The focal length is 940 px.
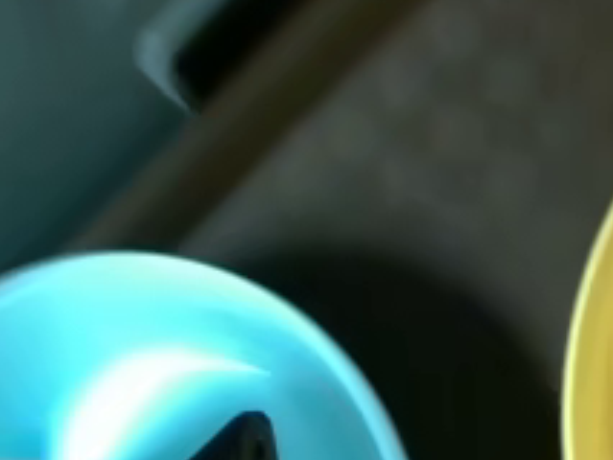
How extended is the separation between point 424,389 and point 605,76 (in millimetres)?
85

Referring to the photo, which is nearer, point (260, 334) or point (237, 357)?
point (260, 334)

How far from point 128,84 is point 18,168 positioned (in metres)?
0.030

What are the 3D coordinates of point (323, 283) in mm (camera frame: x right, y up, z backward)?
(5, -12, -225)

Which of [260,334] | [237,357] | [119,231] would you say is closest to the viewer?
[260,334]

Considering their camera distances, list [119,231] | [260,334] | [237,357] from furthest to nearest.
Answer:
1. [119,231]
2. [237,357]
3. [260,334]

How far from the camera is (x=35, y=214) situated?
0.745 feet

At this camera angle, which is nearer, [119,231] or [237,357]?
[237,357]

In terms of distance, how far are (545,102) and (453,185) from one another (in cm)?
3.0

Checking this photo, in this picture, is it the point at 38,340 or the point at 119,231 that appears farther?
the point at 119,231

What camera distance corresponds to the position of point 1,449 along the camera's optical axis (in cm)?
21.8

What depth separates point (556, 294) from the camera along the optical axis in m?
0.208

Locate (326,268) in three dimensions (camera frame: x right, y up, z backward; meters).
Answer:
(0.006, -0.009, -0.225)

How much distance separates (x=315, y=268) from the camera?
8.91 inches

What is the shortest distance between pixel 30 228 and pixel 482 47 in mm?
115

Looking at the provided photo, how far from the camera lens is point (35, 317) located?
19.8cm

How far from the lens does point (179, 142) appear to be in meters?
0.237

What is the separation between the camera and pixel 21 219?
0.226 meters

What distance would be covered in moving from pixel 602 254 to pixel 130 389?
0.363 feet

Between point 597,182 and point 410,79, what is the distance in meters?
0.053

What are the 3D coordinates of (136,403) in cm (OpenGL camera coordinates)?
(-3.7, -3.9, -22.5)

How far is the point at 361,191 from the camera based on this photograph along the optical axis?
0.227 m

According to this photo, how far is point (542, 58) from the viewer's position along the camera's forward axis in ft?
0.720
